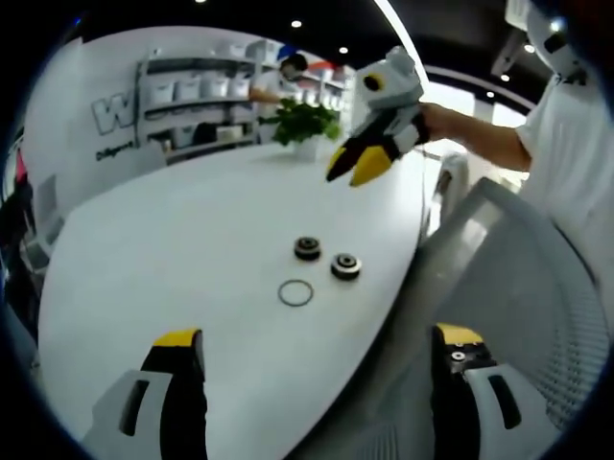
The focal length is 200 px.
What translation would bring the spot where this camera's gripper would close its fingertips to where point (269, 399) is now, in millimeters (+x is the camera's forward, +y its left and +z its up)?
(20, 43, -89)

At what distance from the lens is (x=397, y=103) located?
0.652 ft

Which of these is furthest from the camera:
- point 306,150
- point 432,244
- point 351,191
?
point 306,150

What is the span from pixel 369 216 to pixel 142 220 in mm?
562

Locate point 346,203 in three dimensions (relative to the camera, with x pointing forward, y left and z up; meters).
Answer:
(0.506, -0.084, 0.080)

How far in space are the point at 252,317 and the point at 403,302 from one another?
20.1 centimetres

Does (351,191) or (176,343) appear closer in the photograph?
(176,343)

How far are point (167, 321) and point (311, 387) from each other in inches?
7.21

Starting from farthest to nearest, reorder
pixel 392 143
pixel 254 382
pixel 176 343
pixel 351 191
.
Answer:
pixel 351 191, pixel 392 143, pixel 254 382, pixel 176 343

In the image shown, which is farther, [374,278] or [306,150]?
[306,150]

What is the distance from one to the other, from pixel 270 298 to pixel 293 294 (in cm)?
3.0

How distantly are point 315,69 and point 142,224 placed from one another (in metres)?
3.77

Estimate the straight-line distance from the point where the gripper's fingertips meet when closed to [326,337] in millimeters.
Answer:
100

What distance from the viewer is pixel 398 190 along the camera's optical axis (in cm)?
64.5

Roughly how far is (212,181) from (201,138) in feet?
5.98

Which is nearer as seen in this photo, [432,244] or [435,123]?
[435,123]

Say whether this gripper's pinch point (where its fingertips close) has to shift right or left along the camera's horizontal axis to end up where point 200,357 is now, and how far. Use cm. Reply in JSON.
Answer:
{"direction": "left", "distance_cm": 6.0}

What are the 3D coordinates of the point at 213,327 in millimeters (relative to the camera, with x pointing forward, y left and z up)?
(194, 113, -104)

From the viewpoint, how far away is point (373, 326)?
213 mm

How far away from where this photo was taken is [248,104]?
2507mm

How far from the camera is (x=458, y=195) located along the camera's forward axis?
2.665ft

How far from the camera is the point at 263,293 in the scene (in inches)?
9.72

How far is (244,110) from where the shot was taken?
2506 millimetres

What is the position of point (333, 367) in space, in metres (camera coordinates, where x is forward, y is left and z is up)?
(0.169, -0.019, -0.130)

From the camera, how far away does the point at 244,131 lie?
2659 mm

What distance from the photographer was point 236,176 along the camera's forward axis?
663mm

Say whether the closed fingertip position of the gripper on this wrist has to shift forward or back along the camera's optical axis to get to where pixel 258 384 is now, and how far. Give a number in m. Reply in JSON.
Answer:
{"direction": "forward", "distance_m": 0.031}
